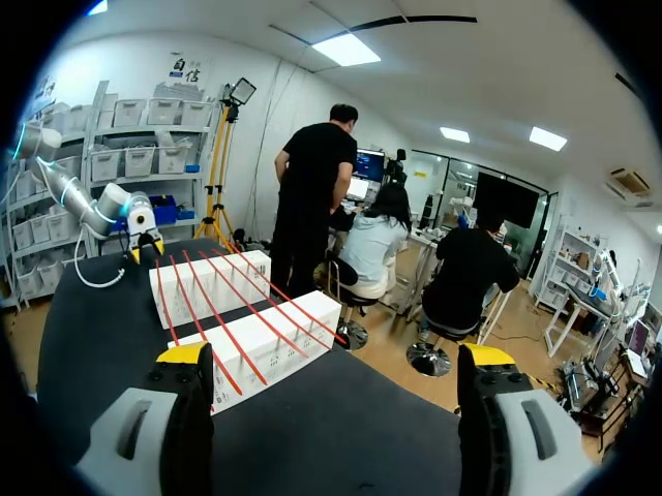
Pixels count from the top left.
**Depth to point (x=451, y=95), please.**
~204 cm

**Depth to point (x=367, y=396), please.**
~31 cm

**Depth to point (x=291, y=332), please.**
~29 cm

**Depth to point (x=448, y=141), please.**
~400 cm

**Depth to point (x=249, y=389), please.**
~25 cm

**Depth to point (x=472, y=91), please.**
~170 cm

